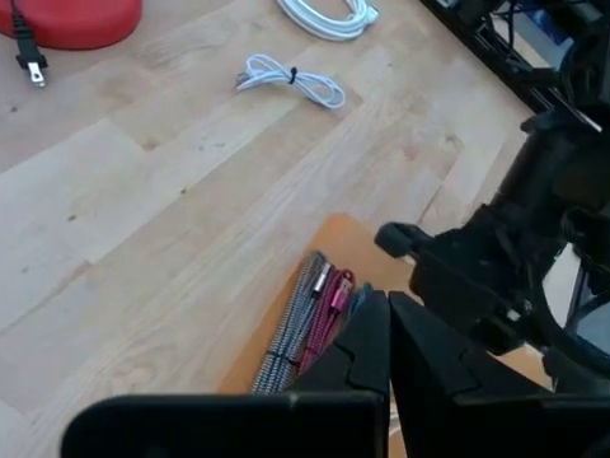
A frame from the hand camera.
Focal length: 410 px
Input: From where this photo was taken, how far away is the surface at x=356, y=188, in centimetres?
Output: 44.8 centimeters
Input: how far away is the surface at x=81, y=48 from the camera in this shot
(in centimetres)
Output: 39.3 centimeters
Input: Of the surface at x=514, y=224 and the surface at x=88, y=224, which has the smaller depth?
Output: the surface at x=514, y=224
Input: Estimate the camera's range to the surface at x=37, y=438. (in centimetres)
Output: 27.1 centimeters
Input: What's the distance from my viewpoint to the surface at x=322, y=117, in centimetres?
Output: 47.3 centimeters
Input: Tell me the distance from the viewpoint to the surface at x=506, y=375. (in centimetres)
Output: 6.1 centimeters
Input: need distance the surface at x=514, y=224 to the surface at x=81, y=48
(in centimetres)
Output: 39.7 centimeters
